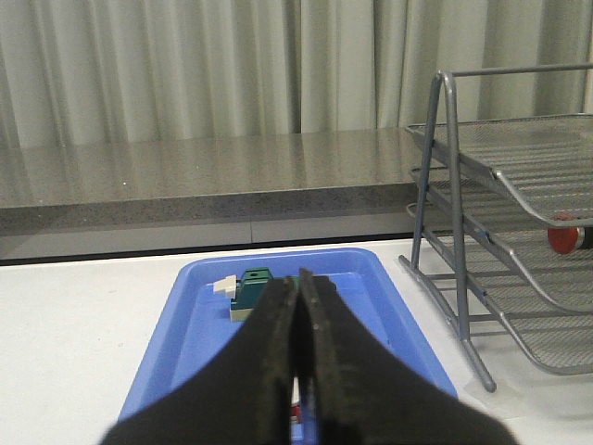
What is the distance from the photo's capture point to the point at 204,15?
1.199 meters

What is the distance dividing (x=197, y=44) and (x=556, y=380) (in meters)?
1.109

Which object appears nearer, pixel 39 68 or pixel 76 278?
pixel 76 278

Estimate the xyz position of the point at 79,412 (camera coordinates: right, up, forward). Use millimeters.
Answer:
(-192, -185, 403)

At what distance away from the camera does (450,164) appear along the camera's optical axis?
0.435 meters

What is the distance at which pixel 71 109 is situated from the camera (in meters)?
1.216

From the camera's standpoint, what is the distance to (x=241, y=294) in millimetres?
513

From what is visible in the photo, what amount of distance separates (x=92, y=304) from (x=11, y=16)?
0.930 meters

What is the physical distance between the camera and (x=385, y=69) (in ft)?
4.054

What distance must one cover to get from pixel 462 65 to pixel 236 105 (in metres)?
0.618

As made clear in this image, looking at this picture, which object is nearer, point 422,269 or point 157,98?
point 422,269

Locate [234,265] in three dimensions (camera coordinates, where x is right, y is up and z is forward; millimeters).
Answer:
(-85, -87, 618)

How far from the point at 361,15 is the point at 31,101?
0.893 m

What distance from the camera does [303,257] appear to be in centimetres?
62.6

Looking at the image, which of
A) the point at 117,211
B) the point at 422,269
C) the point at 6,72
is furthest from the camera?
the point at 6,72

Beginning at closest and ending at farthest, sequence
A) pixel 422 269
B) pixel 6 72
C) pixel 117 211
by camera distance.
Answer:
1. pixel 422 269
2. pixel 117 211
3. pixel 6 72

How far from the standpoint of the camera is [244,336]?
0.291ft

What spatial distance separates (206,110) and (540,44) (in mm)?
901

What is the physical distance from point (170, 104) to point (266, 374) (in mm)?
1262

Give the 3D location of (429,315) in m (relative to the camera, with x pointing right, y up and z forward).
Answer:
(0.152, -0.131, 0.524)

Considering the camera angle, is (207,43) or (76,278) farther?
(207,43)

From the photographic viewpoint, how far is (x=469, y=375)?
0.421m

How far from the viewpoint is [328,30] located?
1.212 metres
